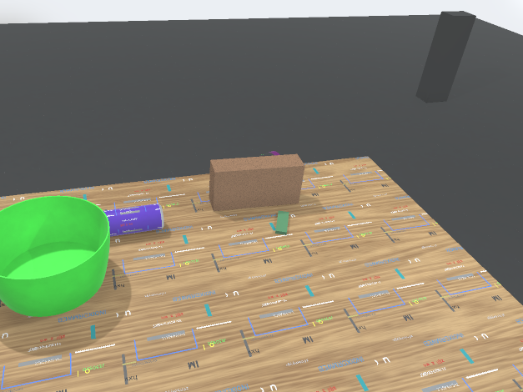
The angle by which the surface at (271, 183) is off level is 90 deg.
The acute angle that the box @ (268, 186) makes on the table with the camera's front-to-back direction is 70 deg.
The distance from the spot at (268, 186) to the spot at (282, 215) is 2.8 inches.
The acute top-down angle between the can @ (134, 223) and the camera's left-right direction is 20 deg.
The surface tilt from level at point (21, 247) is 75 deg.
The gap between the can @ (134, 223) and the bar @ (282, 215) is 9.1 inches.
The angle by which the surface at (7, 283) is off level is 86 deg.
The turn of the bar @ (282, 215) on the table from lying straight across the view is 83 deg.
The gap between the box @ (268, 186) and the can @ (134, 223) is 4.6 inches.
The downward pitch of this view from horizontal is 35 deg.
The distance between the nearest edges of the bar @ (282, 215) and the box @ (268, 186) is 1.1 inches.
